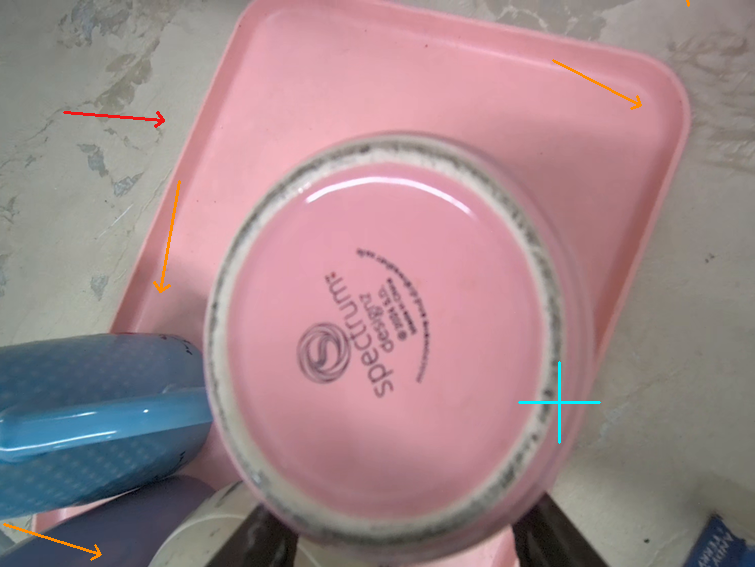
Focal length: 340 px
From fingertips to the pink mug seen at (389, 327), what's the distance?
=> 2.0 in.
